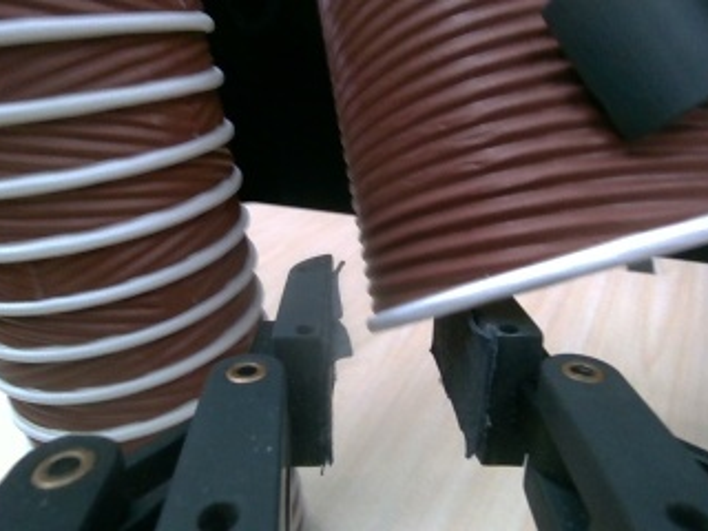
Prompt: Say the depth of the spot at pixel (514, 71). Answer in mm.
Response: I'd estimate 86 mm.

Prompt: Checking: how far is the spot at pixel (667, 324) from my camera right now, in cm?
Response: 34.7 cm or so.

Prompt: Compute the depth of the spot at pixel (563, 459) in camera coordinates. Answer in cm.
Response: 6.6 cm.

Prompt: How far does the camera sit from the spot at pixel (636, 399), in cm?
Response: 7.0 cm, roughly.

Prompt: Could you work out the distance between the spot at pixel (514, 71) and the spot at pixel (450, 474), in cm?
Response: Just about 21.7 cm.

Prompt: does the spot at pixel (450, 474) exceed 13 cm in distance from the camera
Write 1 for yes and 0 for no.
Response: 1

